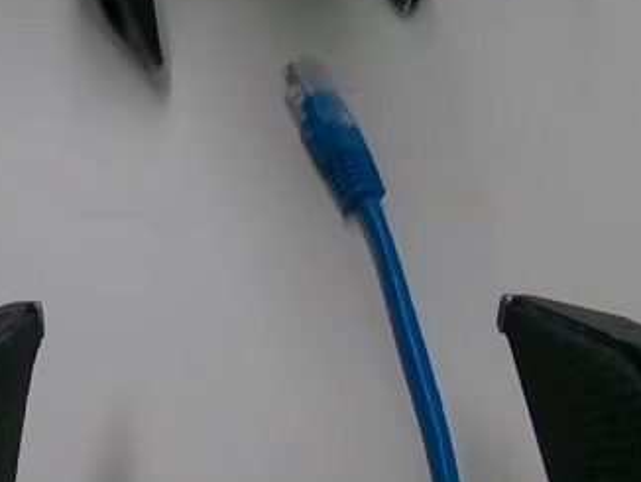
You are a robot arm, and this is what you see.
Question: Camera-to-spot at (596, 4) range?
Answer: About 0.233 m.

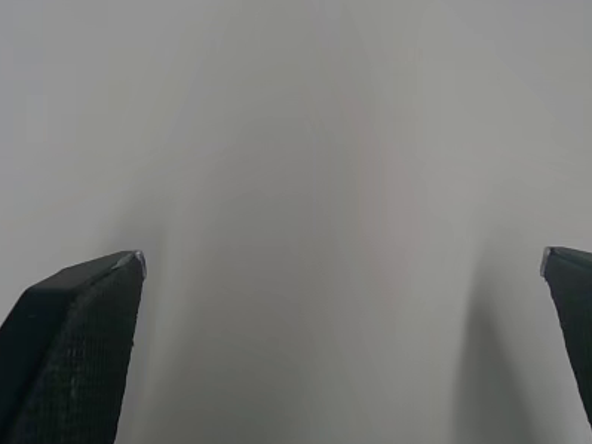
Question: Camera-to-spot at (368, 306) range?
Answer: About 0.126 m.

